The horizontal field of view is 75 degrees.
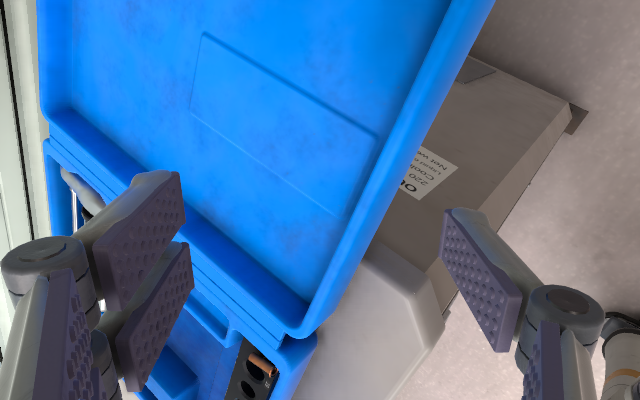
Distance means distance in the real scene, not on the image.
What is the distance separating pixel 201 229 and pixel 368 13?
0.19 metres

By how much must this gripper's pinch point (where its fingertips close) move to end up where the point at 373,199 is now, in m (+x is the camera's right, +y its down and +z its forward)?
(0.027, -0.016, 0.065)

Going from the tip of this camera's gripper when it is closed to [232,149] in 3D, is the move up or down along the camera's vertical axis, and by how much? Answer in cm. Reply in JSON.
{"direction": "up", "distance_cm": 4.9}

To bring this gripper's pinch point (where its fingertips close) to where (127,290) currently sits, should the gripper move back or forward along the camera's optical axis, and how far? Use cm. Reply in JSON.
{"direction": "back", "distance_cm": 3.3}

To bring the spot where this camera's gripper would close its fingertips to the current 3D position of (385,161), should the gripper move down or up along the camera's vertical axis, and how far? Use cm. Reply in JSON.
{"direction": "up", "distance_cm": 3.3}

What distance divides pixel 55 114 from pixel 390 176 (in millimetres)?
314

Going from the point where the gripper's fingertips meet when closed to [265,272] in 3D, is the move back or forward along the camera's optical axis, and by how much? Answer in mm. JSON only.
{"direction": "forward", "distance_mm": 151}

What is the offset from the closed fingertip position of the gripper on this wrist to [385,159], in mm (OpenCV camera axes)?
(31, -34, 54)

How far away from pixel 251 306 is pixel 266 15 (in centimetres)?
17.7

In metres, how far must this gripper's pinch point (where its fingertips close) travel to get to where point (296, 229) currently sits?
0.13

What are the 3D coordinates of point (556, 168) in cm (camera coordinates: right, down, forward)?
(52.3, -7.0, 91.7)

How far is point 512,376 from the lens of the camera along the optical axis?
3.780 feet

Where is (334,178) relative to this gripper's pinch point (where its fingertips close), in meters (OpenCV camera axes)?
(0.010, -0.028, 0.097)

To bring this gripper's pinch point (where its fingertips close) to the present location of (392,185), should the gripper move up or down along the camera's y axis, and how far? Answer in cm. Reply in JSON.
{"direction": "up", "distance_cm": 2.3}

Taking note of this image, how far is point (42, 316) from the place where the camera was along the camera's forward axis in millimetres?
69

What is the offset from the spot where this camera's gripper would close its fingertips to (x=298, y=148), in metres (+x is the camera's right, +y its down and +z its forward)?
(-0.011, -0.045, 0.105)

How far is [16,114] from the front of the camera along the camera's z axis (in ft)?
1.94

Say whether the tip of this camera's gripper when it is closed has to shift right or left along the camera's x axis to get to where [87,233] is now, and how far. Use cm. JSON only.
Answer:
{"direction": "left", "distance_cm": 5.1}

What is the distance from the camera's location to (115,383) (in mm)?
102

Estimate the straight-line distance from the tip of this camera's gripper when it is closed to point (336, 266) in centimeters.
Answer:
9.1
